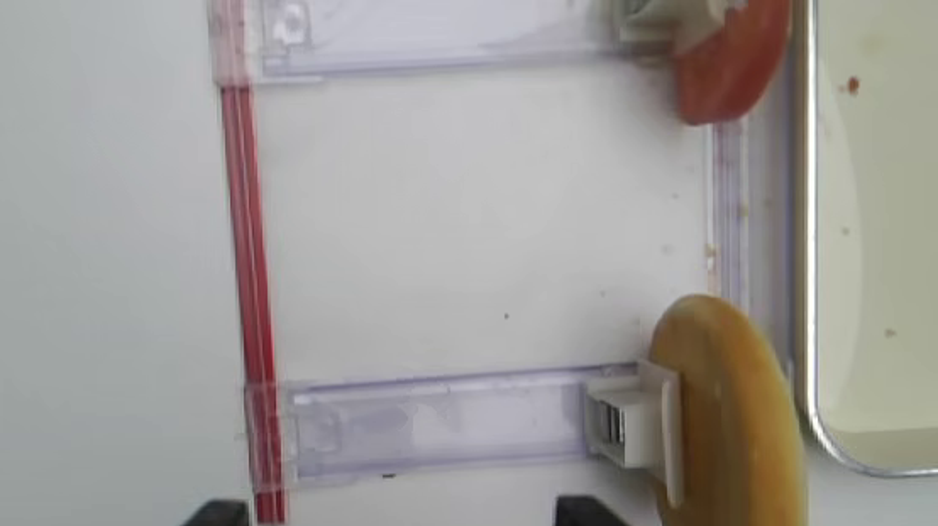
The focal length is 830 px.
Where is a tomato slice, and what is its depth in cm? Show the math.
Location: (722, 75)
Edge pixels: (715, 36), (764, 90)
Size in pixels = sqrt((764 - 715)^2 + (90 - 36)^2) = 73 px
Physical size: about 2.1 cm
Depth = focal length * physical size / size in pixels = 830 * 2.1 / 73 = 23.9 cm
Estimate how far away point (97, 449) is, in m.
0.296
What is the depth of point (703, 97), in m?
0.252
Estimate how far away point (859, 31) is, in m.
0.282
